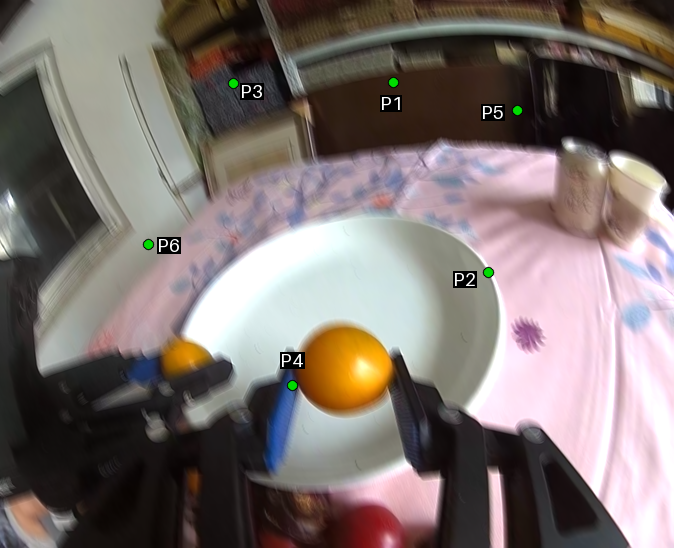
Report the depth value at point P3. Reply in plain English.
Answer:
Approximately 110.4 cm.
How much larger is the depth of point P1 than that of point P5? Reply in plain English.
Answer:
Just about 13.6 cm.
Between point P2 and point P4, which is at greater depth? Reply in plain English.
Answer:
That would be point P2.
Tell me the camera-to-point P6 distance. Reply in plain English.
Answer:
The camera is 113.9 cm from point P6.
